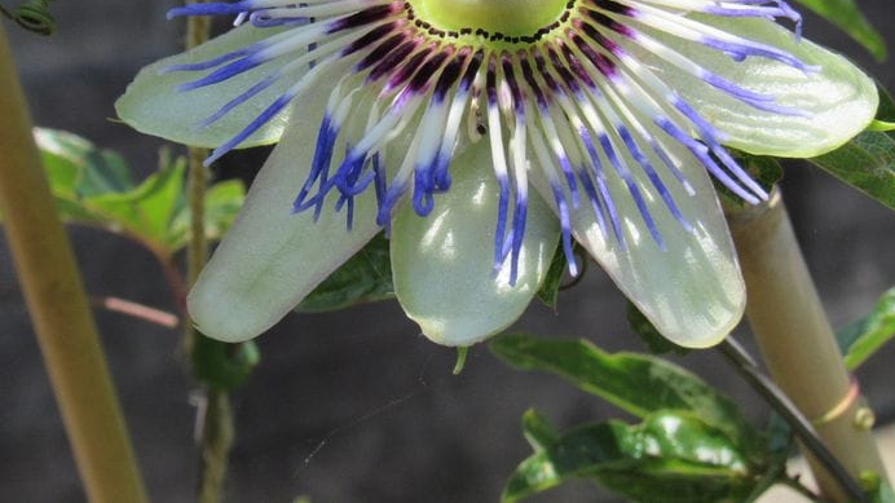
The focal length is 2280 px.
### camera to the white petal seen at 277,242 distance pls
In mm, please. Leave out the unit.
217

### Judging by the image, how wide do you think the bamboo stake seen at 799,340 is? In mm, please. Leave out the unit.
8

